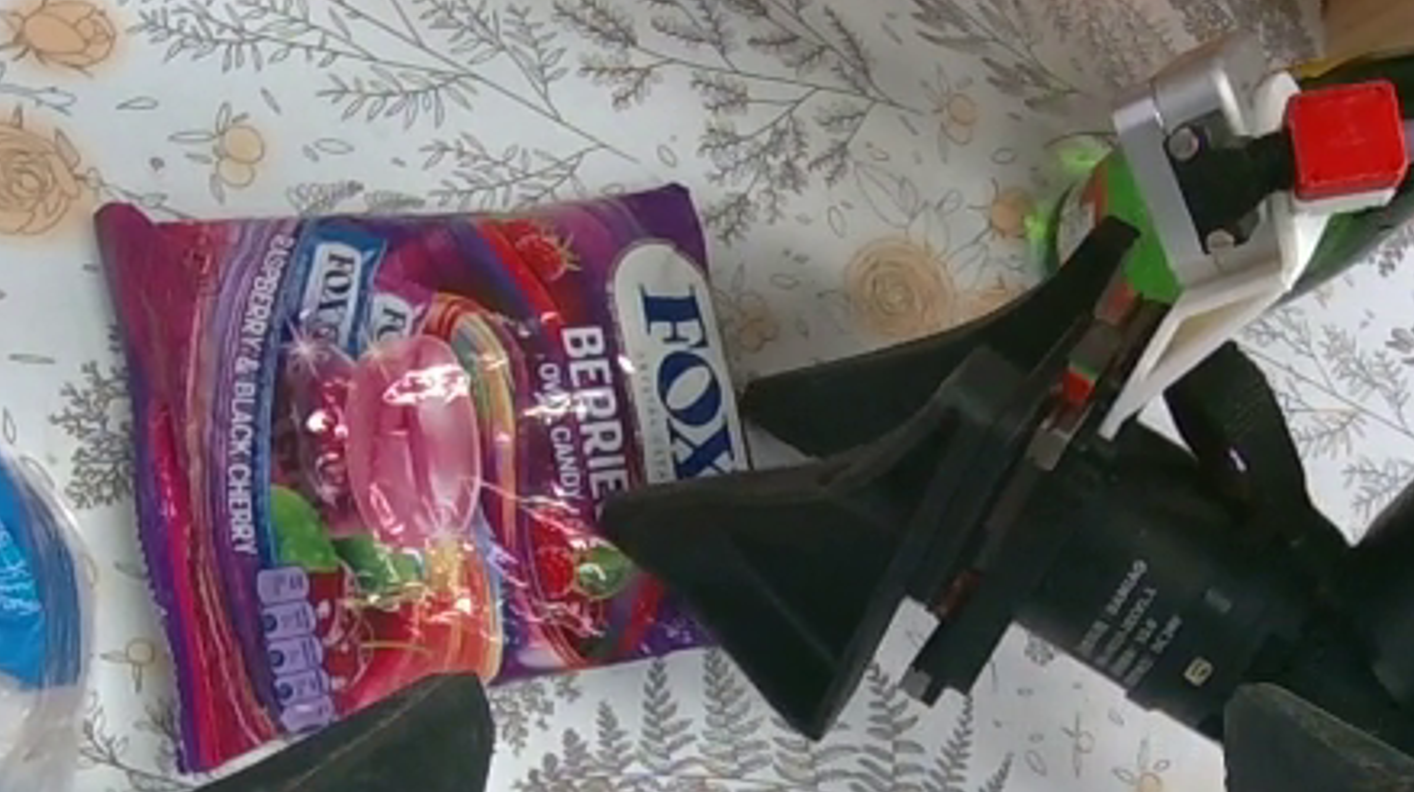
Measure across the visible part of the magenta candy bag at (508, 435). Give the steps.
Actual size ≈ 14.7 cm
Edges: (136, 490), (732, 403)
Size in the image = √((732 - 136)² + (490 - 403)²) = 602 px
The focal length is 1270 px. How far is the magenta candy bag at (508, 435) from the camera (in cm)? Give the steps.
Depth = focal length · actual size / size in the image = 1270 · 14.7 / 602 = 31.0 cm
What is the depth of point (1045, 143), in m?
0.43
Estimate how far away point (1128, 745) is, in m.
0.43
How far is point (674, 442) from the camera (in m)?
0.34
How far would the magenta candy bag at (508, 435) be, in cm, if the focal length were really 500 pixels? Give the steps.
Depth = focal length · actual size / size in the image = 500 · 14.7 / 602 = 12.2 cm
